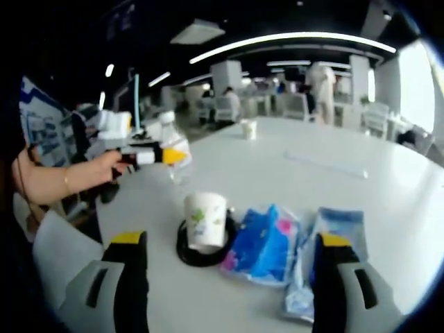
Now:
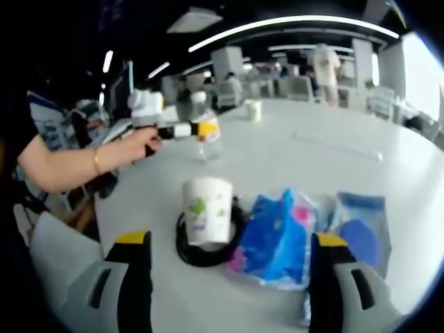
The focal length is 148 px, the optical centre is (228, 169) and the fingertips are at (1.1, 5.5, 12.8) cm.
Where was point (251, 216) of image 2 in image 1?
[242, 226]
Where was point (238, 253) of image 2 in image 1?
[230, 256]
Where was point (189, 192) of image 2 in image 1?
[191, 203]
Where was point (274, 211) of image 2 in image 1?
[261, 222]
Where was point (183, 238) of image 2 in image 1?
[184, 242]
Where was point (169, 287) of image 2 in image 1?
[169, 284]
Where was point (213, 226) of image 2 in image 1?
[211, 232]
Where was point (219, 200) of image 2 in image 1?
[216, 211]
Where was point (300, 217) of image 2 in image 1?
[283, 228]
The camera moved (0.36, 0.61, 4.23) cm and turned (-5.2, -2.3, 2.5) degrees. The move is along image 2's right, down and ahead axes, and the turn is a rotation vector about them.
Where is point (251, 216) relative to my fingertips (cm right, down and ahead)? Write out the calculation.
Same point in image 1: (242, 226)
Lens distortion: small
With the camera's turn undone = (242, 226) rotated by (5.2, 2.3, -2.5) degrees = (250, 211)
Parallax in y = 211 - 216 = -5 px, too small to triangulate
Estimated depth: about 20.9 cm
Right of the camera: about 3.4 cm
Down from the camera: about 6.9 cm
From the fingertips = (right, down, depth) - fingertips = (3.4, 6.9, 20.9) - (1.1, 5.5, 12.8) = (2.3, 1.4, 8.1) cm
If I closed now, would that point be between the fingertips? no
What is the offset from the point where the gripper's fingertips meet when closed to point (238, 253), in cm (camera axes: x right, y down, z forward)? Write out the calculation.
Same point in image 1: (230, 256)
Lens distortion: too large to triangulate
Estimated depth: about 16.4 cm
Right of the camera: about 1.3 cm
Down from the camera: about 10.6 cm
From the fingertips = (right, down, depth) - fingertips = (1.3, 10.6, 16.4) - (1.1, 5.5, 12.8) = (0.2, 5.1, 3.6) cm
If I closed now, would that point be between the fingertips? no
